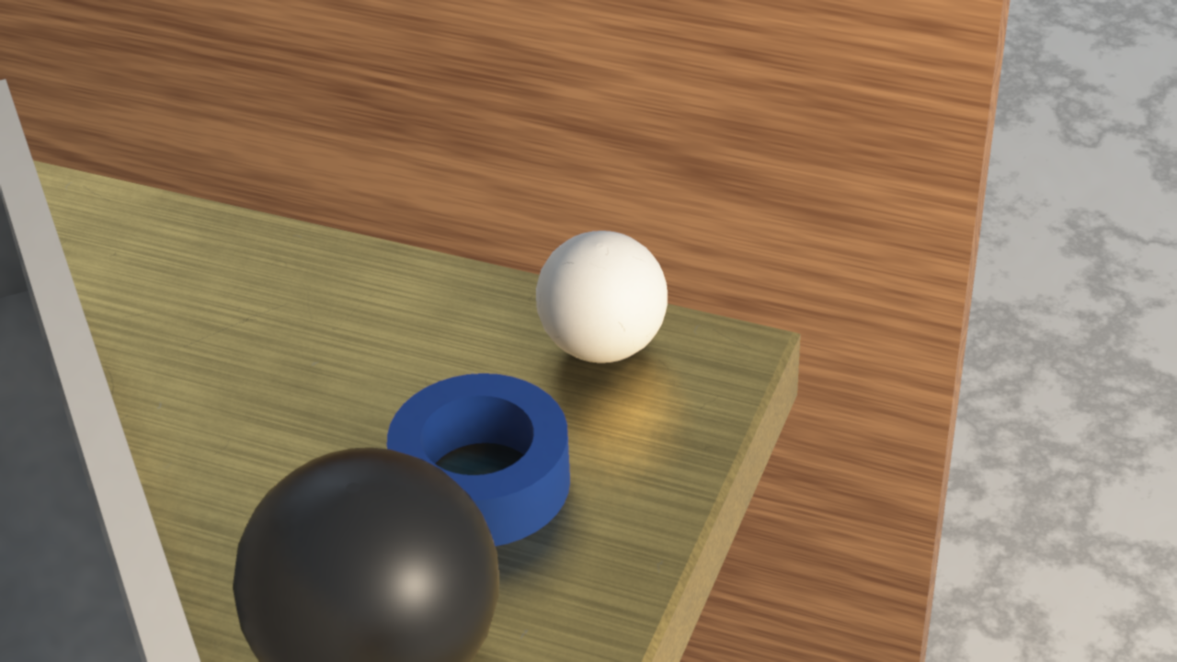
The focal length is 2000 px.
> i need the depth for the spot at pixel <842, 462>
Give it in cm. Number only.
103
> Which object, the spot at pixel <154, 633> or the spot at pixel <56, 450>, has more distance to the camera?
spot at pixel <56, 450>
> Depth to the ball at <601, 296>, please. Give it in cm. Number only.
58
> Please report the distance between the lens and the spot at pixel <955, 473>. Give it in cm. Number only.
146
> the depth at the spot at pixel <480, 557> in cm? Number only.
49
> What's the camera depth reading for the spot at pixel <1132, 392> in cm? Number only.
152
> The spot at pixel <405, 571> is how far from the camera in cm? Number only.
47
